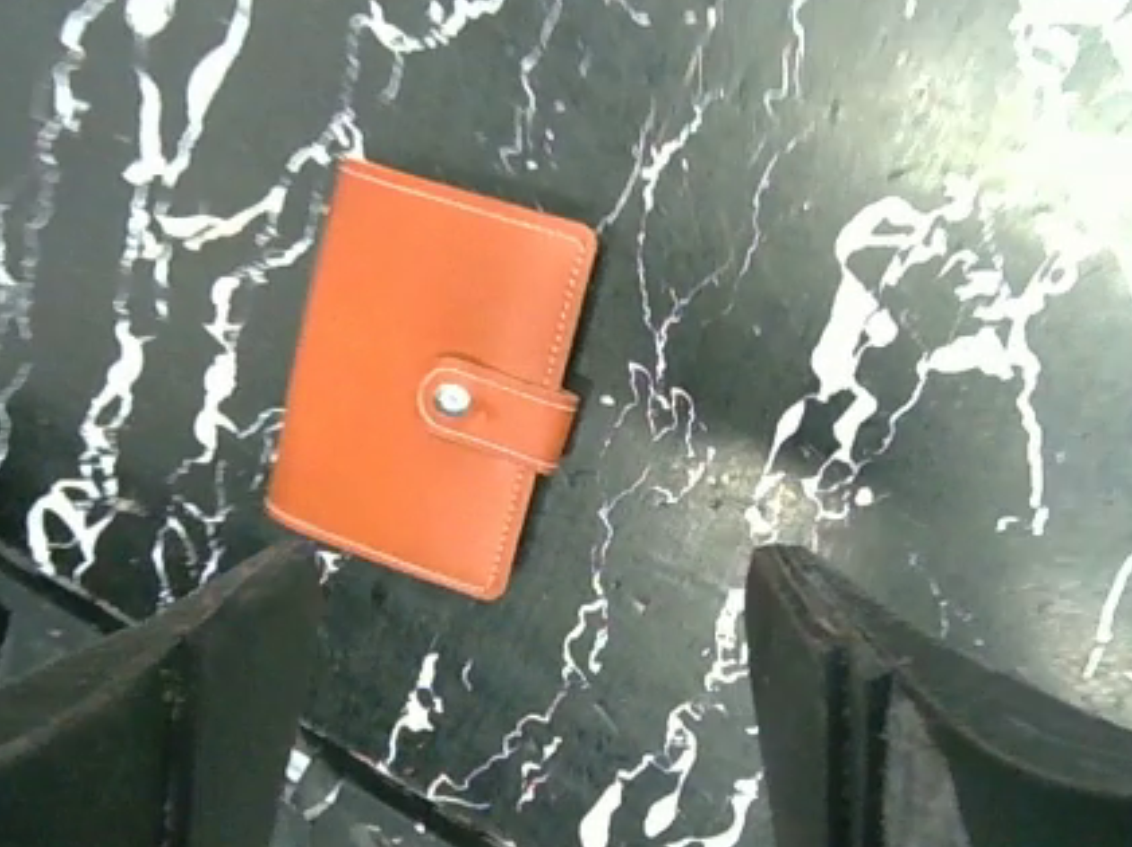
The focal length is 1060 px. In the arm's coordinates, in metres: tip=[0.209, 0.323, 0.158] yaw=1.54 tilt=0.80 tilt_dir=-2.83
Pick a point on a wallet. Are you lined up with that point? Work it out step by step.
Wallet: pixel (428, 404)
Going straight down, the gripper lands at: (713, 435)
Error right in the image ≈ -0.071 m
Error up in the image ≈ 0.009 m
Image right, in the arm's axes = (cos(yaw), sin(yaw)) = (cos(1.54), sin(1.54)) = (0.031, 1.000)
Image up, in the arm's axes = (-sin(yaw), cos(yaw)) = (-1.000, 0.031)
Move = error right * image right + error up * image up = -0.071 * (0.031, 1.000) + 0.009 * (-1.000, 0.031) = (-0.011, -0.071) m
Target = tip + move = (0.209, 0.323) + (-0.011, -0.071) = (0.198, 0.252) m
Length of the move = sqrt((-0.011)^2 + (-0.071)^2) = 0.072 m
Lined up (within 0.02 m)? 0.072 >= 0.02, so no
